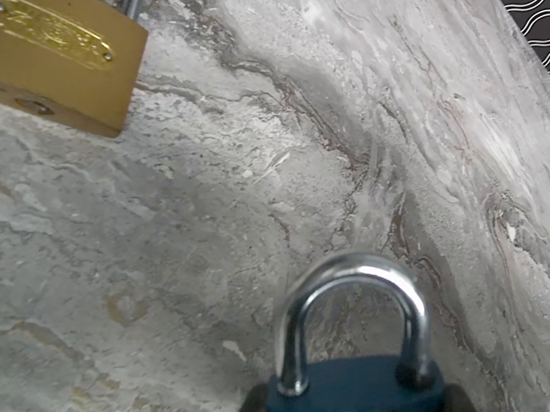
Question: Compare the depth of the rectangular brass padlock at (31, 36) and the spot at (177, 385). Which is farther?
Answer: The spot at (177, 385).

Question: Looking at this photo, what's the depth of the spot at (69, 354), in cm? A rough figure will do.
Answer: Around 17 cm.

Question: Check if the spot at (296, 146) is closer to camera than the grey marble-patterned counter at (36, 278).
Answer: Nope.

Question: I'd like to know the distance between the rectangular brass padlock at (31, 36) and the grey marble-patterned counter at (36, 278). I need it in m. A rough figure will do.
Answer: Around 0.08 m.

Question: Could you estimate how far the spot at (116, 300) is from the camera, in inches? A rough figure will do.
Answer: Around 7 in.

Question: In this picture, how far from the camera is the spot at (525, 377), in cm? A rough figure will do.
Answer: Around 36 cm.

